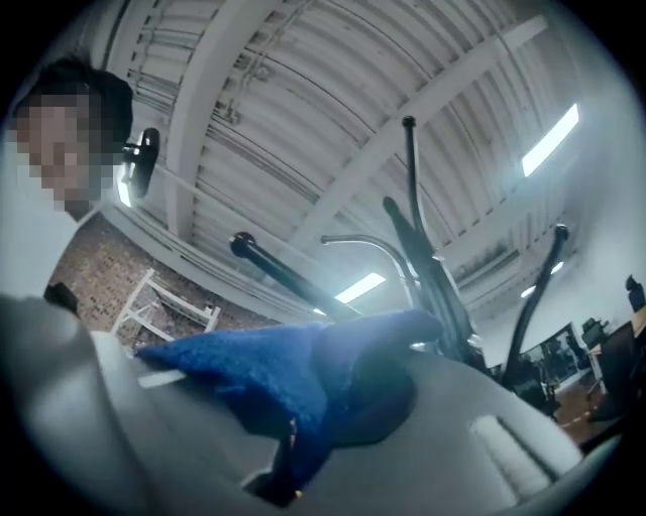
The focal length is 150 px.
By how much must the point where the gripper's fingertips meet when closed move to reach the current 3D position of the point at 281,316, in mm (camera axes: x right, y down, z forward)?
(-822, 1102, 2528)

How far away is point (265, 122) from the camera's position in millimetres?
1111

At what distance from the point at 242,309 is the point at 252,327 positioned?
0.334 meters

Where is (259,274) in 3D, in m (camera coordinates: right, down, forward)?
(-1.214, 0.374, 2.660)

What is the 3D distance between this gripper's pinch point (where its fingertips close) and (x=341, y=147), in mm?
1562

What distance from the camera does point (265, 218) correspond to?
185.4 centimetres

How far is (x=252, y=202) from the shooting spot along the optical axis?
1708 millimetres

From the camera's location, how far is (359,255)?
2151mm

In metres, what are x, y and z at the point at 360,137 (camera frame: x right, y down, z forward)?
(0.313, -1.061, 1.172)

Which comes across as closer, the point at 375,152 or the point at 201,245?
the point at 375,152

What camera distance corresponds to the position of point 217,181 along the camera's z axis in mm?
1530

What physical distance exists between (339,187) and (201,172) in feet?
5.606

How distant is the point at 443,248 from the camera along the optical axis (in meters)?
1.874

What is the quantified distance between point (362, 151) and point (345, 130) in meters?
0.265

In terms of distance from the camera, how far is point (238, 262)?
2499mm

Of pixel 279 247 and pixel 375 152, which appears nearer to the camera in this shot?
pixel 375 152

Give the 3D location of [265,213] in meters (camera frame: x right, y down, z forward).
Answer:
(-0.751, -0.514, 1.800)

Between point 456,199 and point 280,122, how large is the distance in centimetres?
203.7

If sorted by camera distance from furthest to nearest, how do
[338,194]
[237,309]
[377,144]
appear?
[237,309], [338,194], [377,144]

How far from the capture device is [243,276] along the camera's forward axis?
2162 mm

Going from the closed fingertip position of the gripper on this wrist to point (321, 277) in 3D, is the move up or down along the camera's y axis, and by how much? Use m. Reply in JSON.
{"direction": "down", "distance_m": 0.343}

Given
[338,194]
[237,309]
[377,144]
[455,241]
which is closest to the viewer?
[377,144]

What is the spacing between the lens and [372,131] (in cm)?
111.7

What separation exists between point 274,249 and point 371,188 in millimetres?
1568

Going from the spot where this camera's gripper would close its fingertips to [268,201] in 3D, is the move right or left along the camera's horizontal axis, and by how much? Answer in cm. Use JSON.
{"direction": "left", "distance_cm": 66.7}

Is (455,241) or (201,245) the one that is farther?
(201,245)

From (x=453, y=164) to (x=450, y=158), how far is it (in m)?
0.076
